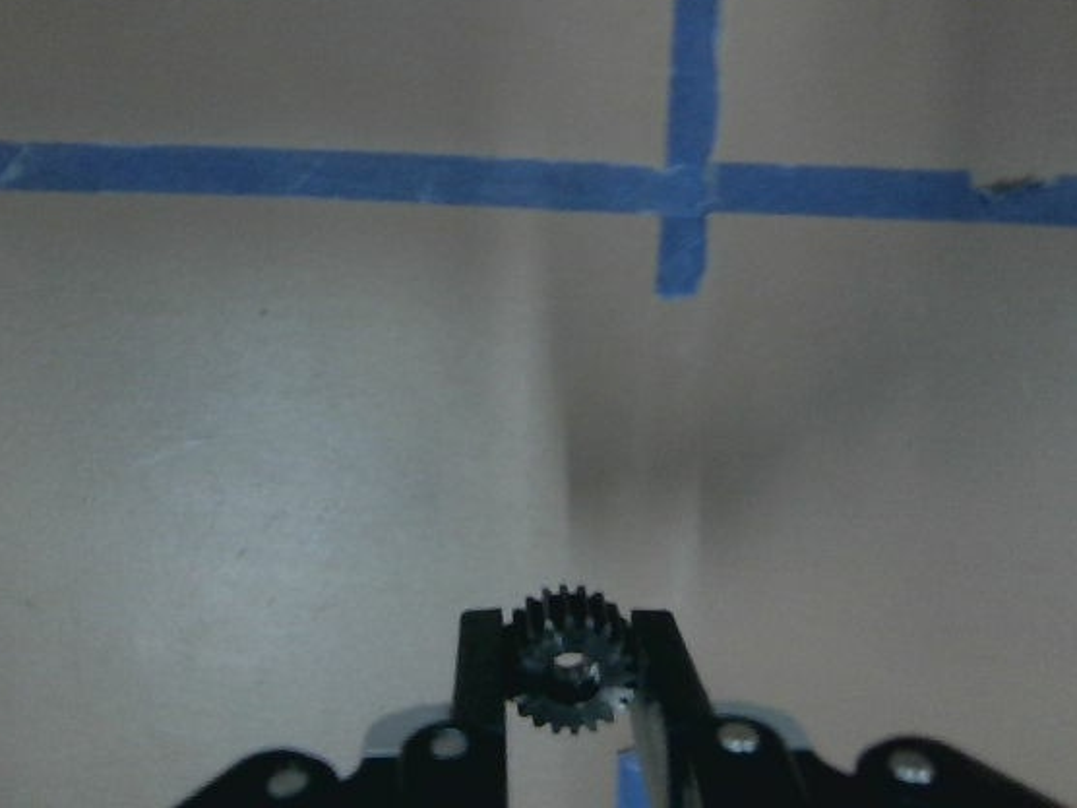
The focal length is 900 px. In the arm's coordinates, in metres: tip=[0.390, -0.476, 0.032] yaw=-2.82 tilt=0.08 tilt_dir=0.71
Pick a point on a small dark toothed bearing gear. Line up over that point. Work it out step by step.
Small dark toothed bearing gear: pixel (568, 663)
Where the gripper would land: (568, 673)
Gap right in the image ≈ 0.000 m
Gap up in the image ≈ 0.006 m
Image right, in the arm's axes = (cos(yaw), sin(yaw)) = (cos(-2.82), sin(-2.82)) = (-0.949, -0.316)
Image up, in the arm's axes = (-sin(yaw), cos(yaw)) = (0.316, -0.949)
Move = gap right × image right + gap up × image up = 0.000 × (-0.949, -0.316) + 0.006 × (0.316, -0.949) = (0.002, -0.006) m
New position = tip + move = (0.390, -0.476) + (0.002, -0.006) = (0.392, -0.482) m
Length of the move = √(0.002² + (-0.006)²) = 0.006 m
Lined up already (within 0.02 m)? 0.006 < 0.02, so yes
